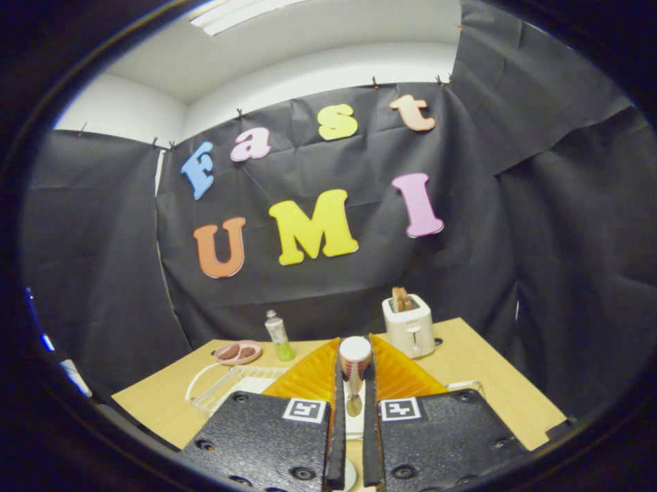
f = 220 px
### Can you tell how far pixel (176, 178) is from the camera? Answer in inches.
41.5

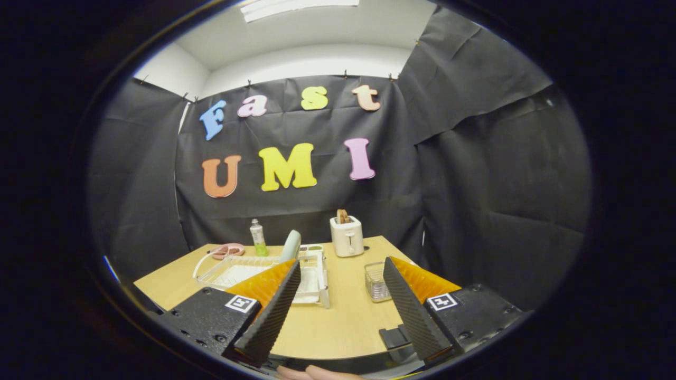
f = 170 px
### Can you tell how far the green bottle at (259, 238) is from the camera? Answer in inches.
27.8

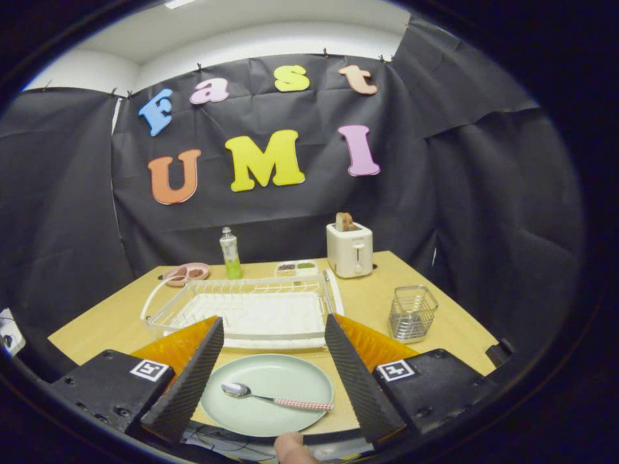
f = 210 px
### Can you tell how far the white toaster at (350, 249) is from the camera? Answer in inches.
25.3

